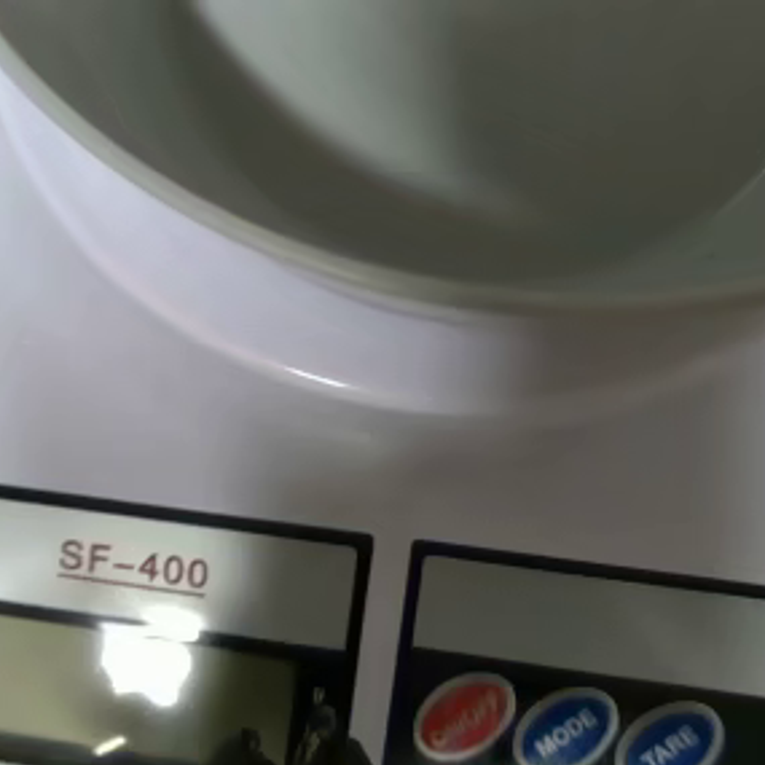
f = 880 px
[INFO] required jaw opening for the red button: 13 mm
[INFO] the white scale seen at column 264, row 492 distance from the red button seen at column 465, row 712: 43 mm
